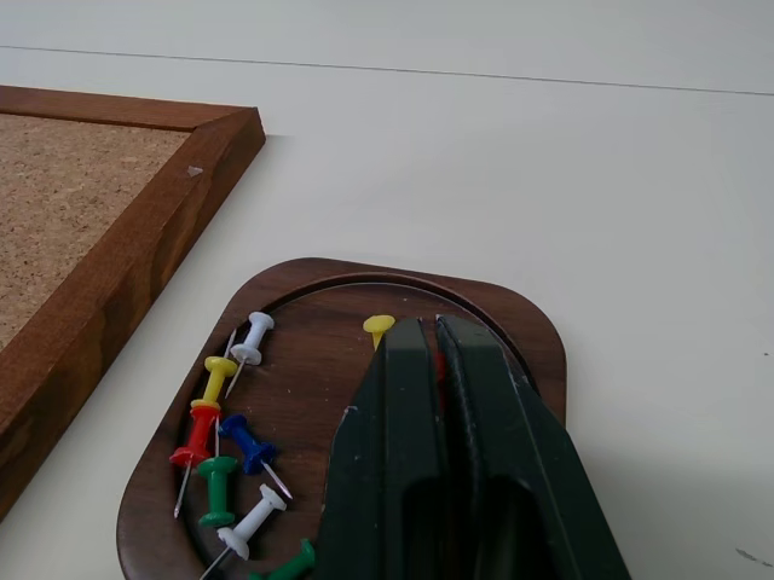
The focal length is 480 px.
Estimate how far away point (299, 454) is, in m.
0.11
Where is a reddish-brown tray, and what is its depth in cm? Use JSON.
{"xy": [294, 398], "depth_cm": 12.3}
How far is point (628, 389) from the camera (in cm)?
12.9
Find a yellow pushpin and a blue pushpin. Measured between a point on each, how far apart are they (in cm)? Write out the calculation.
Yellow pushpin: at (221, 367), depth ≈ 12.5 cm
Blue pushpin: at (259, 453), depth ≈ 11.2 cm
Offset across the image ≈ 2.2 cm
Depth offset = 12.5 - 11.2 = 1.3 cm
Straight-line distance = sqrt(offset across the image^2 + depth offset^2) = sqrt(2.2^2 + 1.3^2) = 2.6 cm
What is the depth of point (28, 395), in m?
0.11
